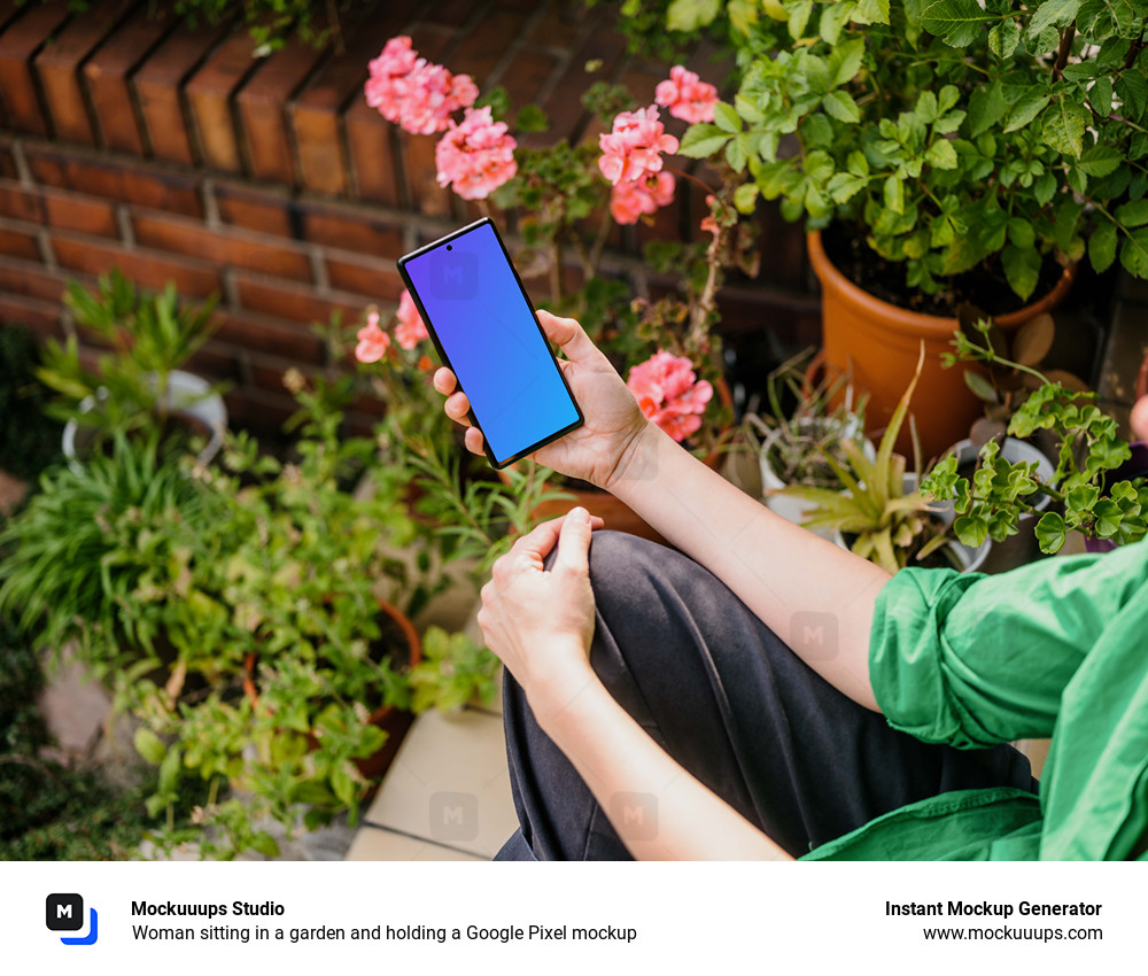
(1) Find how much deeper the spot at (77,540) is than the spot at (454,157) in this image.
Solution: approximately 0.244 m
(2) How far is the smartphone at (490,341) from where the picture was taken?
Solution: approximately 1.072 m
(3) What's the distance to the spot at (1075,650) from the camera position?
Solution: approximately 0.907 m
